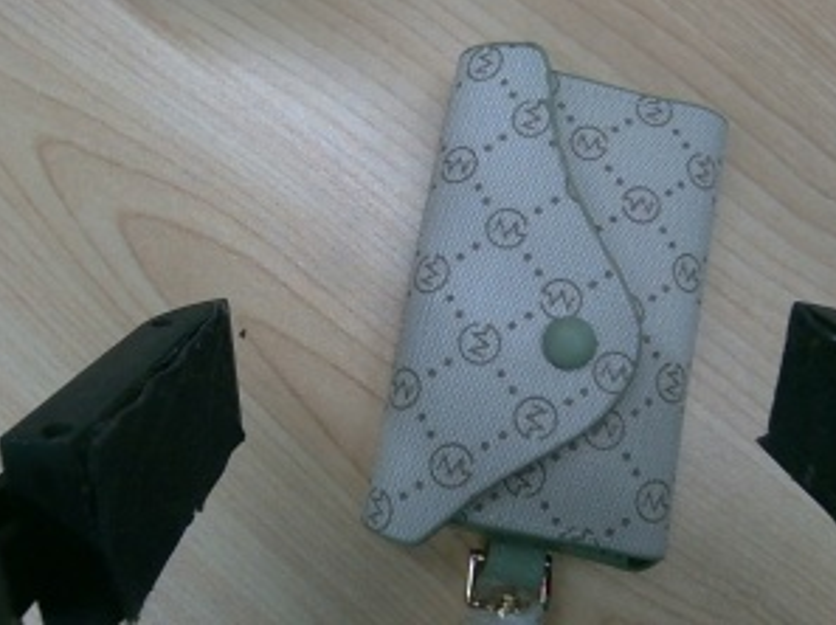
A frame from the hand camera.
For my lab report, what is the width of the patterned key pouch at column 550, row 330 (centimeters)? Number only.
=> 6.2
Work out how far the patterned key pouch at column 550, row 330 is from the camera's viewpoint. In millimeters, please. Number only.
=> 120
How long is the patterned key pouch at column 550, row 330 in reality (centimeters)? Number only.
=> 9.9
